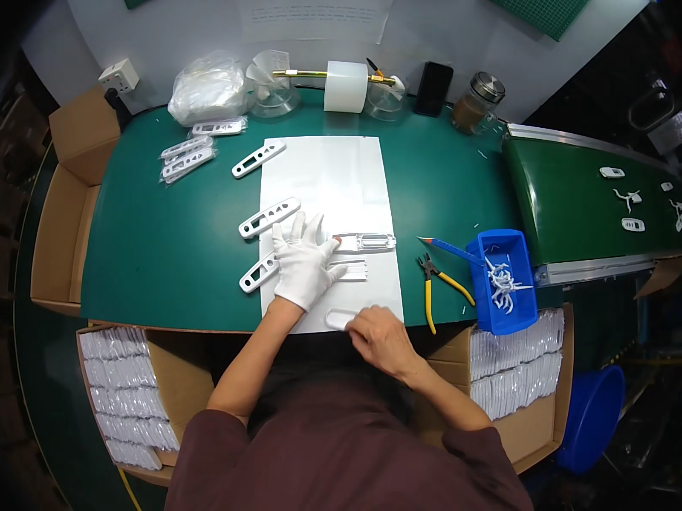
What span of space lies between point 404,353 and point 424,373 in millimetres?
46

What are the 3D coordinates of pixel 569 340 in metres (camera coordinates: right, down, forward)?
(0.677, 0.249, 0.524)

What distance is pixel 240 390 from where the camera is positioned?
327mm

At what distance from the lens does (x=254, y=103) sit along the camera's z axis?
0.532 m

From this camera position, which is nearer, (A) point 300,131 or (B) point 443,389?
(B) point 443,389

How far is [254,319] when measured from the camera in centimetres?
43.3

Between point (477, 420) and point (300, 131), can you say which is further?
point (300, 131)

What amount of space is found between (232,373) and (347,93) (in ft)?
1.765

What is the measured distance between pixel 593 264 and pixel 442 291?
1.257 ft

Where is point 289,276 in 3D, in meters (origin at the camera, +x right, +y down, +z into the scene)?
(-0.077, 0.031, 0.388)

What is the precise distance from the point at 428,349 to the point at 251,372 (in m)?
0.409

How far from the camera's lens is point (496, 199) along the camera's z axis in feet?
1.773

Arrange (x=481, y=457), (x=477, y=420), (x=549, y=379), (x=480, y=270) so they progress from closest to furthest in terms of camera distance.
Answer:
1. (x=481, y=457)
2. (x=477, y=420)
3. (x=480, y=270)
4. (x=549, y=379)

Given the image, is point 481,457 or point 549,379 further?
point 549,379

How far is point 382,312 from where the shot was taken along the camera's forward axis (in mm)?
403

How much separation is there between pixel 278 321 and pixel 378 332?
0.144 m

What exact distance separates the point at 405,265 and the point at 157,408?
63.5 cm

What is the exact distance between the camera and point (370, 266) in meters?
0.466

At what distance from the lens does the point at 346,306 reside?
1.447 ft

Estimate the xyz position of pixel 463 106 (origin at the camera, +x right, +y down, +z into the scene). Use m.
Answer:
(0.299, -0.376, 0.525)

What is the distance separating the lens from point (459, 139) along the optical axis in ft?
1.919

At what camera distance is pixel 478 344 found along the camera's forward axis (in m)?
0.503

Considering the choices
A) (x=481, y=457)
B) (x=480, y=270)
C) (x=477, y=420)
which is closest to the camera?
(x=481, y=457)
